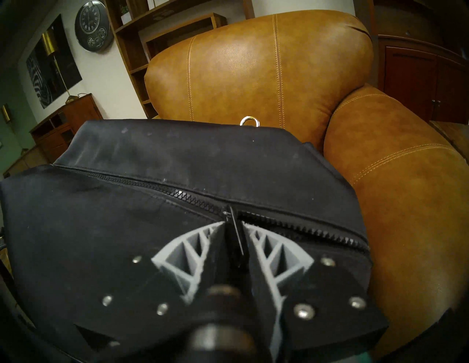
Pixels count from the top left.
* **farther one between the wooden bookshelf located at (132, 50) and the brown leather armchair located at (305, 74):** the wooden bookshelf
